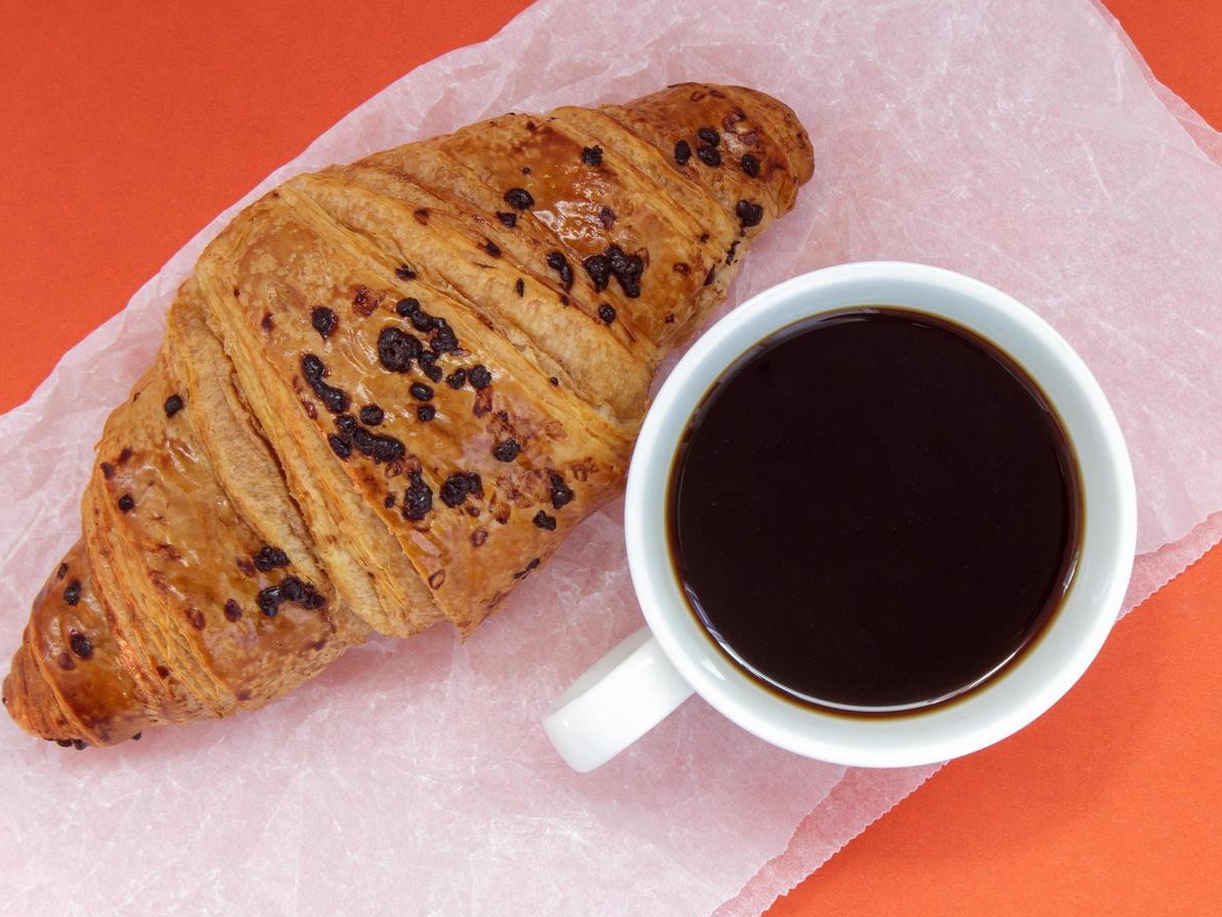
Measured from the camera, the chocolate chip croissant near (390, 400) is 23.7cm away.
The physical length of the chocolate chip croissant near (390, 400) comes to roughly 16.4cm.
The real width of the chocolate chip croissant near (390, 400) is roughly 7.8cm.
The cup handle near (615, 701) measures 1.4cm across.
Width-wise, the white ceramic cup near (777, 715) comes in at 8.2cm.
